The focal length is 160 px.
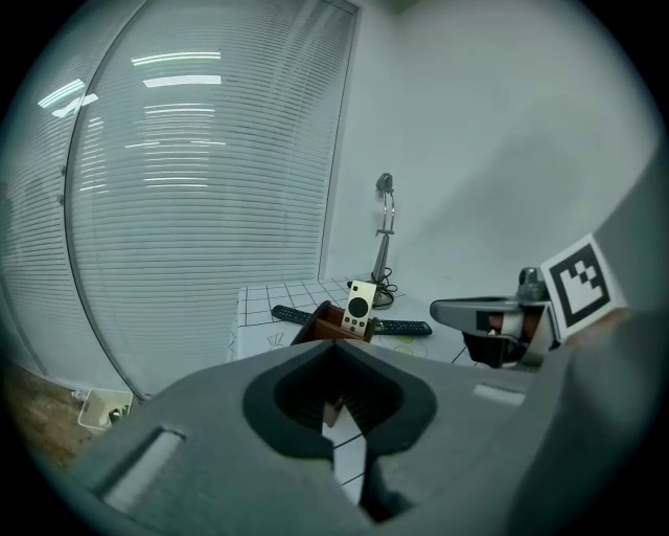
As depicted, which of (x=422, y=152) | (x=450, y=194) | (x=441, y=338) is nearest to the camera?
(x=441, y=338)

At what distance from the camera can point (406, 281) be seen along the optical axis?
643mm

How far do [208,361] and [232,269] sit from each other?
0.475m

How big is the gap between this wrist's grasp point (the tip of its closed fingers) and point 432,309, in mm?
113

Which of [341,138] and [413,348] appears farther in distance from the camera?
[341,138]

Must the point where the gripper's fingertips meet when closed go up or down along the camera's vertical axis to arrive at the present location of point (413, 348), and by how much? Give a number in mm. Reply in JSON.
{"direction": "down", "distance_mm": 153}

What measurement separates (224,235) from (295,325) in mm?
383

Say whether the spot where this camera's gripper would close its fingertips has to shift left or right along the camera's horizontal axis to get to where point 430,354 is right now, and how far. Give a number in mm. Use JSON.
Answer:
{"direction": "right", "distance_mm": 227}

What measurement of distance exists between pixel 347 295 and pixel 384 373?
51.0 cm

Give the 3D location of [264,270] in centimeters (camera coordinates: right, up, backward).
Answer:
(-26.6, -1.9, -57.5)

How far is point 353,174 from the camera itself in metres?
0.590

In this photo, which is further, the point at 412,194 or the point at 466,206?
the point at 412,194

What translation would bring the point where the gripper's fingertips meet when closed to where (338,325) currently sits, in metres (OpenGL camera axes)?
(-0.001, -0.059, -0.178)

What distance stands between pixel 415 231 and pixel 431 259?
5.12 inches

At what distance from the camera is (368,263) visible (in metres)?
0.776

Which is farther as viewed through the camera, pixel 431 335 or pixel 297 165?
pixel 297 165

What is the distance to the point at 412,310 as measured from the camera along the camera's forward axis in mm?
514

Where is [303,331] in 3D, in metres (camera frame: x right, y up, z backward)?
(-0.048, -0.102, -0.232)

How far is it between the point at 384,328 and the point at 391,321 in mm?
39

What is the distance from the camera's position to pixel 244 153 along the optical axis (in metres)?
0.412

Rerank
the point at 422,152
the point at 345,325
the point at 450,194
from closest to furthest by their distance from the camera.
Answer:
the point at 345,325 → the point at 450,194 → the point at 422,152

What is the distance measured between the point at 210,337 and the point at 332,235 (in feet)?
2.216

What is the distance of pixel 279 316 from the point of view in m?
0.387

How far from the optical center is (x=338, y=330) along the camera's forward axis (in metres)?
0.242

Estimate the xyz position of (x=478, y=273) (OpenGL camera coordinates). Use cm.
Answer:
(44.9, -2.5, -39.4)

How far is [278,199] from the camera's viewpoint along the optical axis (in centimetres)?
52.6

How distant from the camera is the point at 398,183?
64.2 cm
